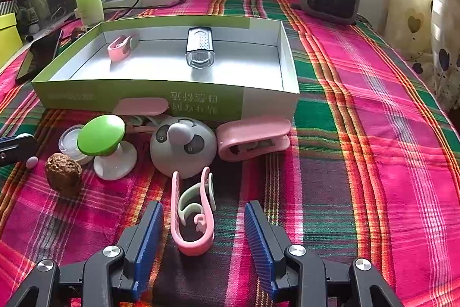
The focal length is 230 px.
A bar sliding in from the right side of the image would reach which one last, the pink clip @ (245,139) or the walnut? the walnut
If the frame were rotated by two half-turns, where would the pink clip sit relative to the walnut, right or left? right
